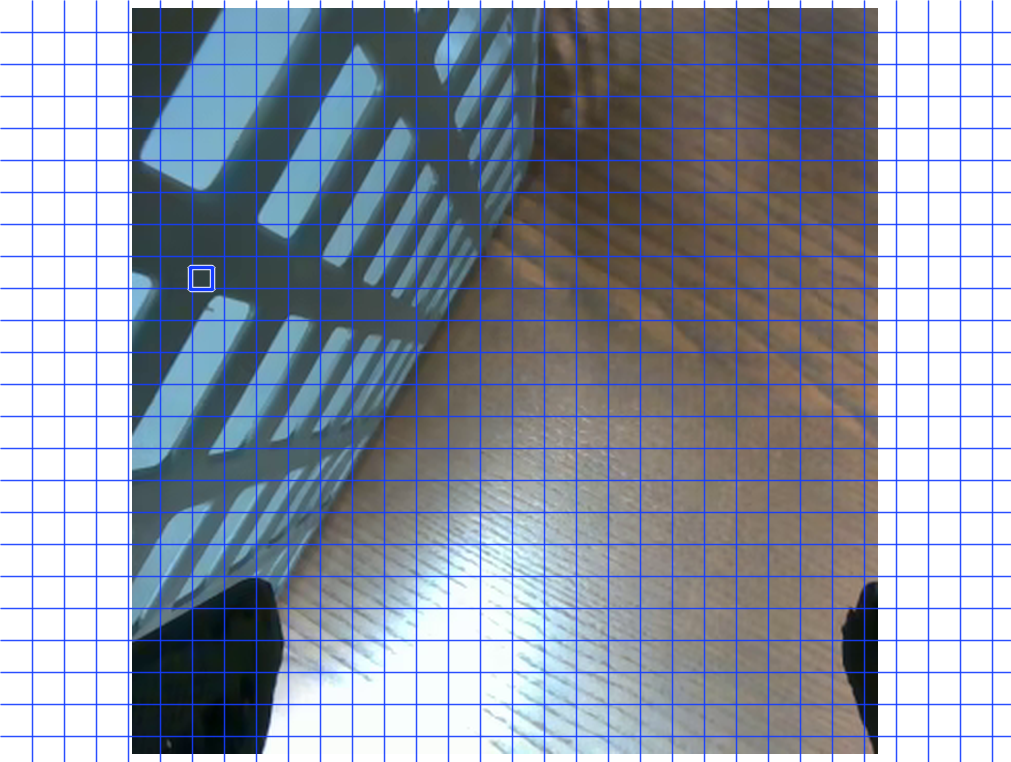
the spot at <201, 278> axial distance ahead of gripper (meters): 0.016
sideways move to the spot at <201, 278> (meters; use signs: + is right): -0.047
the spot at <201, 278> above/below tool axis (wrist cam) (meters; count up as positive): +0.045
